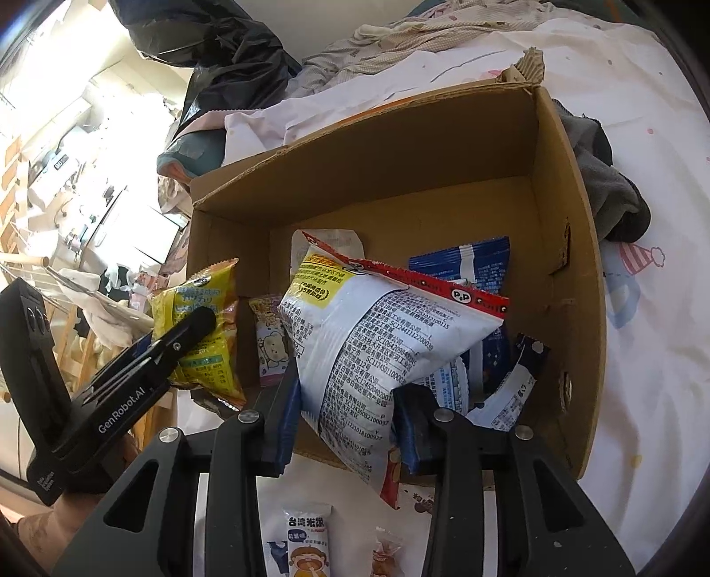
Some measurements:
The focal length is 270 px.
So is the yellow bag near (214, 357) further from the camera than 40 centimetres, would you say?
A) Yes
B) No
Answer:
B) No
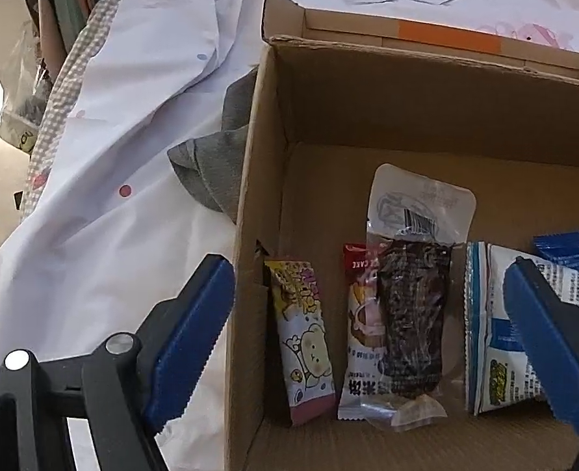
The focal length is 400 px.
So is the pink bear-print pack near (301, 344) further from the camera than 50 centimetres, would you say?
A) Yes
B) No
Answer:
B) No
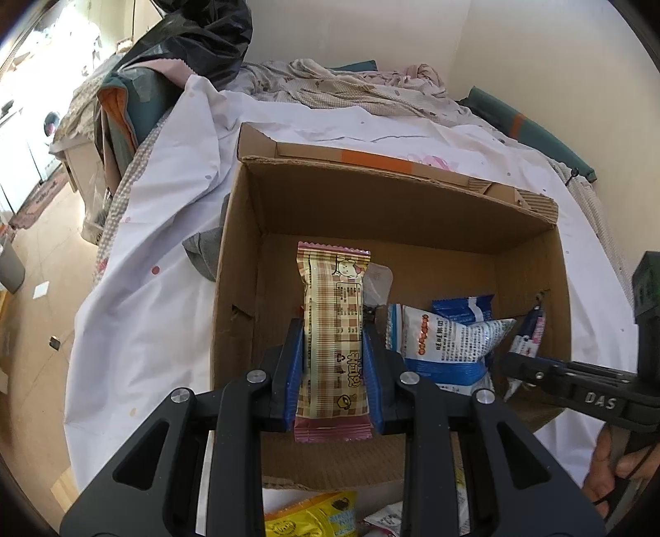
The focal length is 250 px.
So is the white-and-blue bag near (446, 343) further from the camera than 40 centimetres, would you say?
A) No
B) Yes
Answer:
A) No
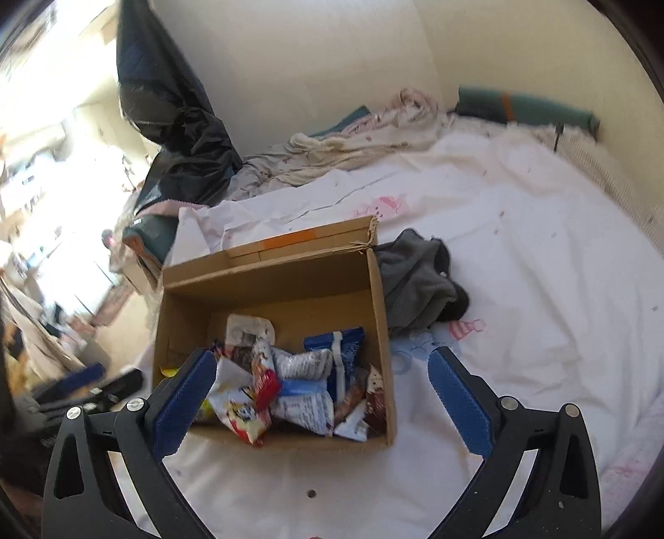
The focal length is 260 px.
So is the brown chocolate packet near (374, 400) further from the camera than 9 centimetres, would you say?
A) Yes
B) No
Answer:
A) Yes
